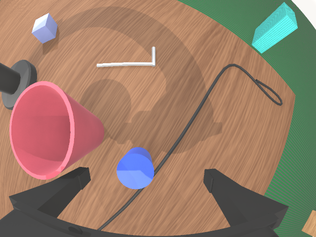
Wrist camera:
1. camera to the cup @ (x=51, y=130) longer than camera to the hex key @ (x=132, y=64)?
No
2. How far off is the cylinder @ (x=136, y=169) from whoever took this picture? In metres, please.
Depth: 0.116 metres.
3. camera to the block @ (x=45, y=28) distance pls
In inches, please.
Approximately 5.8 inches.
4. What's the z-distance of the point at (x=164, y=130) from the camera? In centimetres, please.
That's 17.9 centimetres.
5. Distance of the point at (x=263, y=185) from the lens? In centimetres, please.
Maybe 18.4 centimetres.
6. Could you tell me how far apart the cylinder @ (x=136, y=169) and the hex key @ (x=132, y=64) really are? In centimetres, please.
It comes to 13.4 centimetres.
